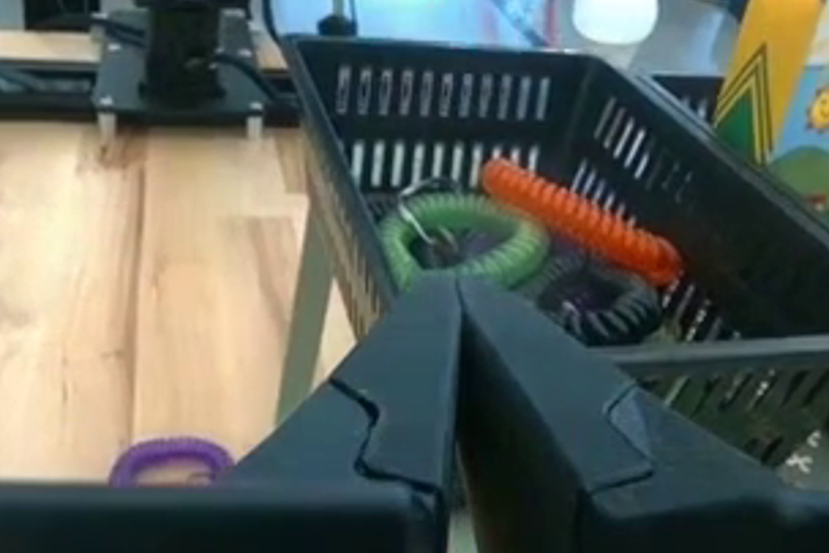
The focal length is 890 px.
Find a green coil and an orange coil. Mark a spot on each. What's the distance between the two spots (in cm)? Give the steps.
Green coil: at (448, 213), depth ~ 24.9 cm
Orange coil: at (574, 219), depth ~ 23.4 cm
Difference in the image plane ~ 3.2 cm
Depth difference = 24.9 - 23.4 = 1.5 cm
Straight-line distance = sqrt(difference in the image plane**2 + depth difference**2) = sqrt(3.2**2 + 1.5**2) = 3.5 cm
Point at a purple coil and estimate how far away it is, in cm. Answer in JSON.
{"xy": [167, 450], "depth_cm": 38.1}
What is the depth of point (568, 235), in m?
0.23
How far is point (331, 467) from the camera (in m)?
0.06
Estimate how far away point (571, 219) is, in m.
0.23
